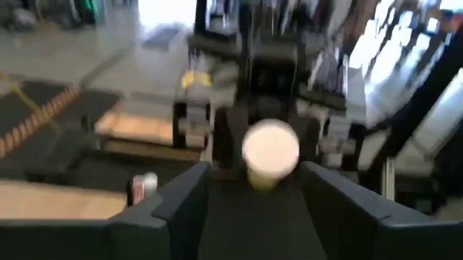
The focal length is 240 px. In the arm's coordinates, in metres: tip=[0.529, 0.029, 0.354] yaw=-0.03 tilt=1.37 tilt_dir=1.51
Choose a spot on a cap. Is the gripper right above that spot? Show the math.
Cap: pixel (269, 147)
Spot straight below the gripper: below the image
Offset right in the image ~ 0.006 m
Offset up in the image ~ 0.008 m
Image right, in the arm's axes = (cos(yaw), sin(yaw)) = (cos(-0.03), sin(-0.03)) = (1.000, -0.030)
Image up, in the arm's axes = (-sin(yaw), cos(yaw)) = (0.030, 1.000)
Move = offset right * image right + offset up * image up = 0.006 * (1.000, -0.030) + 0.008 * (0.030, 1.000) = (0.006, 0.008) m
New position = tip + move = (0.529, 0.029) + (0.006, 0.008) = (0.535, 0.037) m
Distance to move = sqrt(0.006**2 + 0.008**2) = 0.010 m
Lined up (within 0.02 m)? 0.010 < 0.02, so yes
